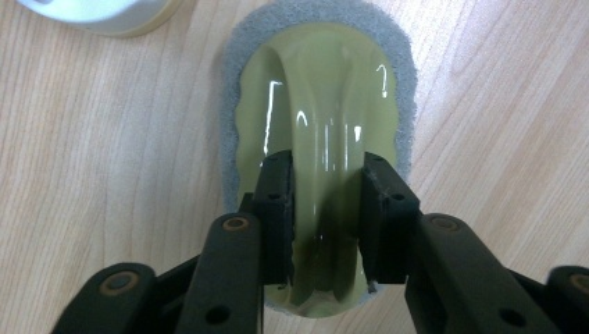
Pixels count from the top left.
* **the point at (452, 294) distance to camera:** 0.054 meters
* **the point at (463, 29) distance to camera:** 0.134 meters
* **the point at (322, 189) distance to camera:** 0.093 meters
